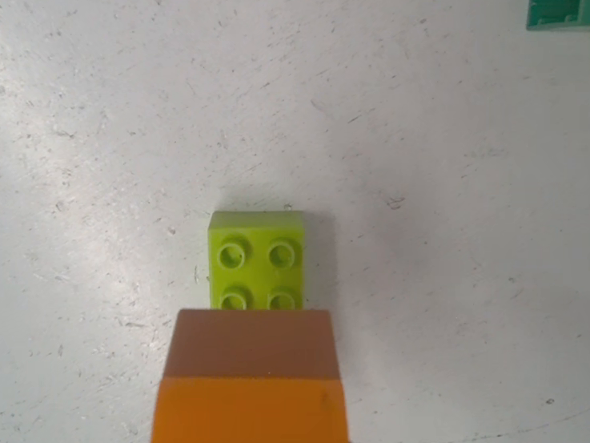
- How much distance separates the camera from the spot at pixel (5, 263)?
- The spot at pixel (5, 263) sits about 18.8 cm away.
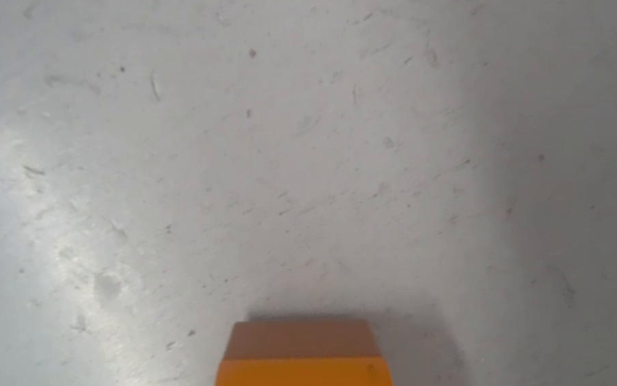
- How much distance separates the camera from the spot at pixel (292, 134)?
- The spot at pixel (292, 134) sits about 10.3 cm away.
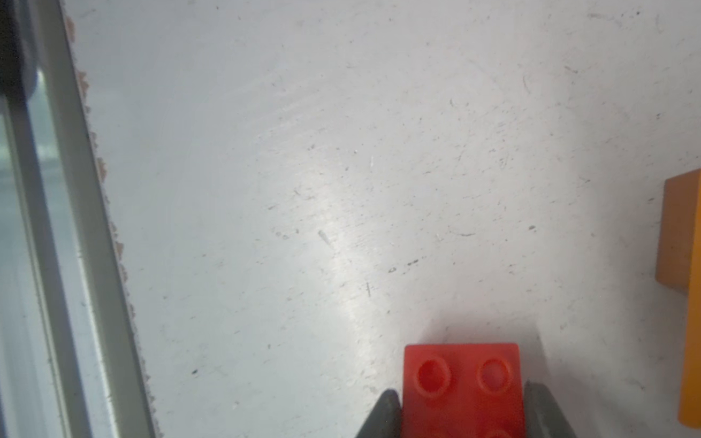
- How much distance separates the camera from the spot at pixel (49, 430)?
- The spot at pixel (49, 430) sits about 15.4 cm away.
